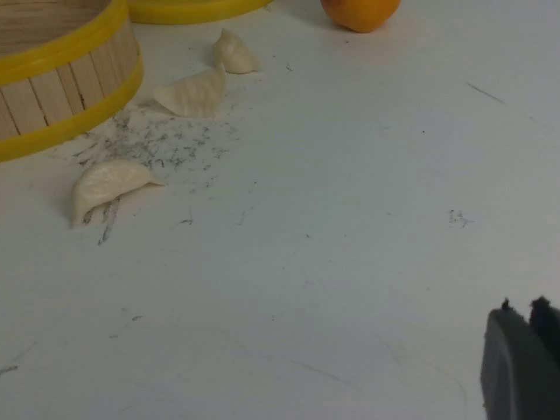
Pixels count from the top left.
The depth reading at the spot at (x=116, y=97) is 40.9 centimetres.
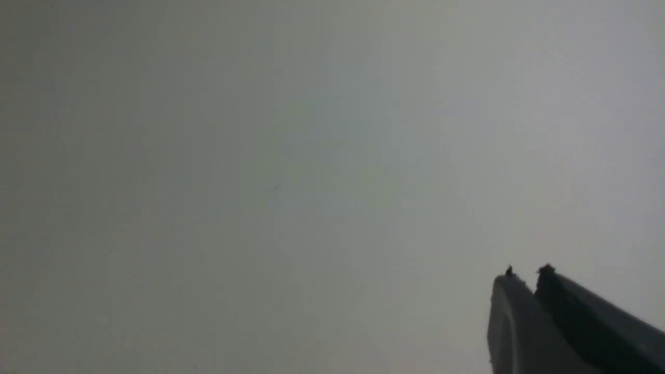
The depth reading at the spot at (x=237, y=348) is 40.3 centimetres.
